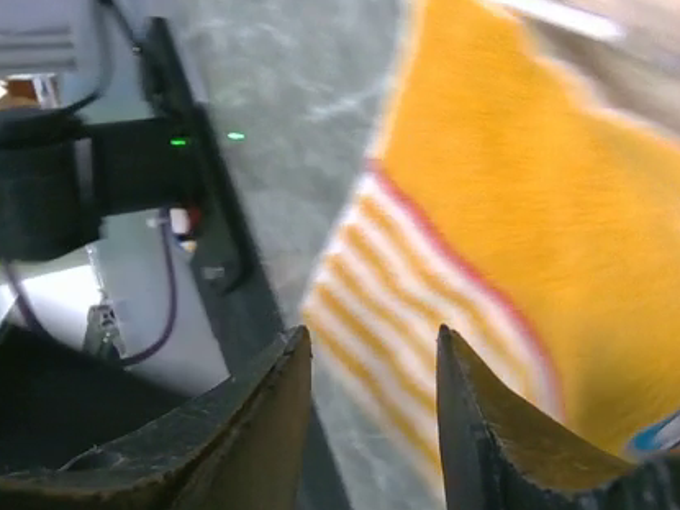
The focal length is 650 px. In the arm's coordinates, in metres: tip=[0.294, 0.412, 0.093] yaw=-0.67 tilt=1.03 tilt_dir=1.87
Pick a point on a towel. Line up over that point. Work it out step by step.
Towel: at (608, 215)
Spot straight below the gripper: (549, 283)
Error right in the picture ≈ 0.019 m
Error up in the picture ≈ 0.025 m
Picture right, in the arm's axes = (cos(yaw), sin(yaw)) = (cos(-0.67), sin(-0.67)) = (0.784, -0.621)
Picture up, in the arm's axes = (-sin(yaw), cos(yaw)) = (0.621, 0.784)
Move = error right * picture right + error up * picture up = 0.019 * (0.784, -0.621) + 0.025 * (0.621, 0.784) = (0.030, 0.008) m
Goal = tip + move = (0.294, 0.412) + (0.030, 0.008) = (0.324, 0.420) m
Distance to move = sqrt(0.030^2 + 0.008^2) = 0.031 m
Lined up already (within 0.02 m)? 0.031 >= 0.02, so no
